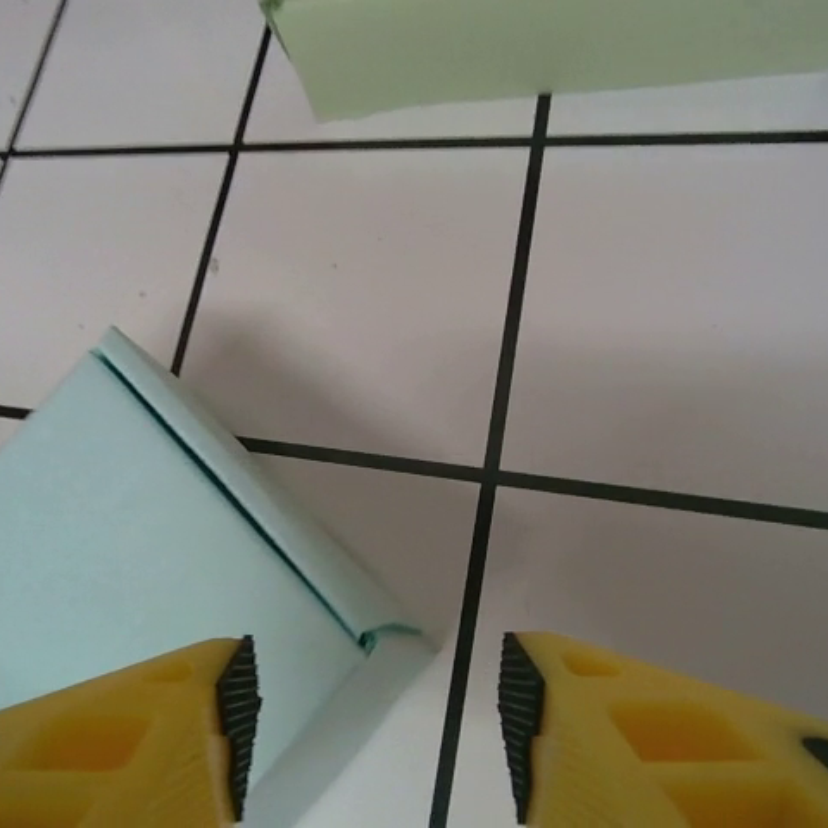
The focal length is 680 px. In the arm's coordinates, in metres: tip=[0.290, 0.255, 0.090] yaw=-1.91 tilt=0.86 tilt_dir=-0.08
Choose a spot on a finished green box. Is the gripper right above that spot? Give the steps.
Finished green box: at (366, 56)
Going straight down, the gripper lands at: (471, 671)
Gap right in the image ≈ -0.013 m
Gap up in the image ≈ 0.166 m
Image right, in the arm's axes = (cos(yaw), sin(yaw)) = (cos(-1.91), sin(-1.91)) = (-0.333, -0.943)
Image up, in the arm's axes = (-sin(yaw), cos(yaw)) = (0.943, -0.333)
Move = gap right * image right + gap up * image up = -0.013 * (-0.333, -0.943) + 0.166 * (0.943, -0.333) = (0.161, -0.043) m
Target = tip + move = (0.290, 0.255) + (0.161, -0.043) = (0.451, 0.212) m
Distance to move = sqrt(0.161^2 + (-0.043)^2) = 0.167 m
Lined up (within 0.02 m)? 0.167 >= 0.02, so no
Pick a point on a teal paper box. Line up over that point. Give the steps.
Teal paper box: at (125, 535)
Going straight down, the gripper lands at: (471, 671)
Gap right in the image ≈ -0.068 m
Gap up in the image ≈ 0.029 m
Image right, in the arm's axes = (cos(yaw), sin(yaw)) = (cos(-1.91), sin(-1.91)) = (-0.333, -0.943)
Image up, in the arm's axes = (-sin(yaw), cos(yaw)) = (0.943, -0.333)
Move = gap right * image right + gap up * image up = -0.068 * (-0.333, -0.943) + 0.029 * (0.943, -0.333) = (0.050, 0.054) m
Target = tip + move = (0.290, 0.255) + (0.050, 0.054) = (0.340, 0.309) m
Distance to move = sqrt(0.050^2 + 0.054^2) = 0.074 m
Lined up to begin with (within 0.02 m)? 0.074 >= 0.02, so no
